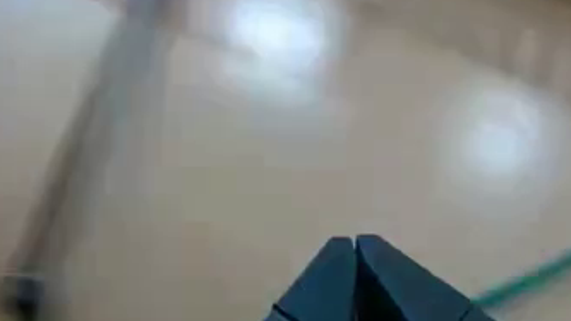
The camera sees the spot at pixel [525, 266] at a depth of 11.5 centimeters.
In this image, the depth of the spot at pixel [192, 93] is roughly 15.5 centimeters.
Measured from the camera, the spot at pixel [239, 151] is 13.9 centimeters away.
